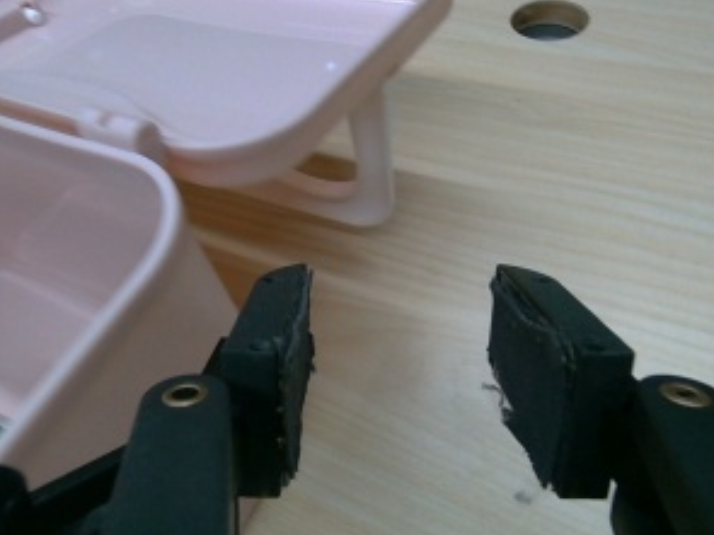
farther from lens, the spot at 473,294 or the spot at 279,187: spot at 279,187
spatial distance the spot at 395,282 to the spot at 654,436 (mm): 183
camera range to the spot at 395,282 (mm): 244
